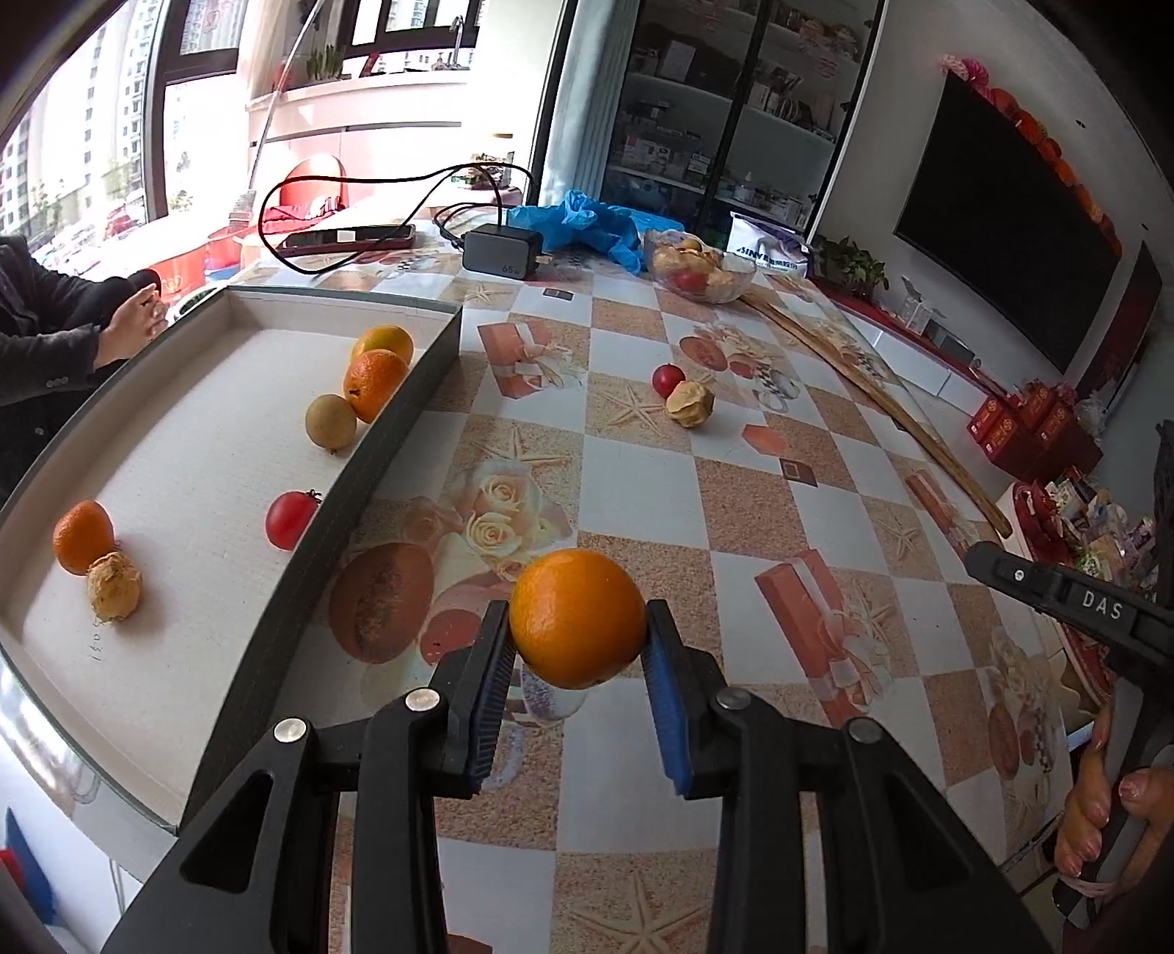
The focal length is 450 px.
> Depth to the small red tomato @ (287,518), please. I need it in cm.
14.7
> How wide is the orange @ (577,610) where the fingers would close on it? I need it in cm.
3.1
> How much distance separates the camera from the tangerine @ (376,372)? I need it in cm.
19.0
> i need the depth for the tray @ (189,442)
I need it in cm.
17.8
